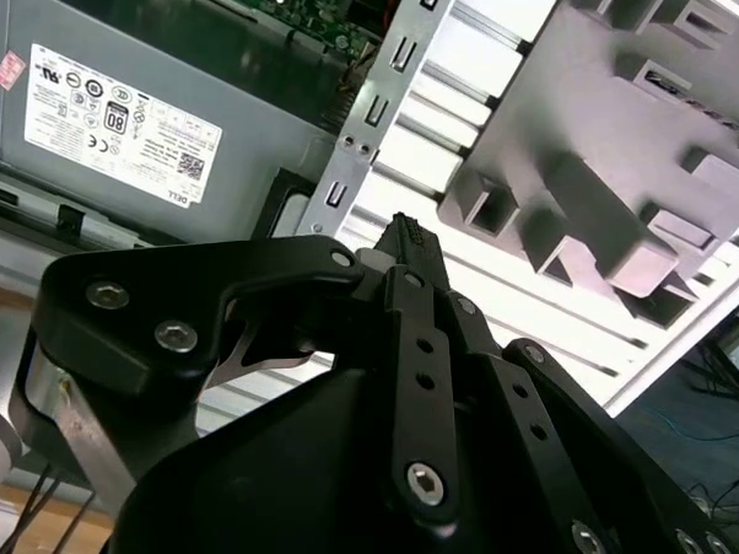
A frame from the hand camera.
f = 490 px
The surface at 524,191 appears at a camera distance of 36.8 cm.
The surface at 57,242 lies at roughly 22.2 cm from the camera.
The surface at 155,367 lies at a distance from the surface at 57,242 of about 19.1 cm.
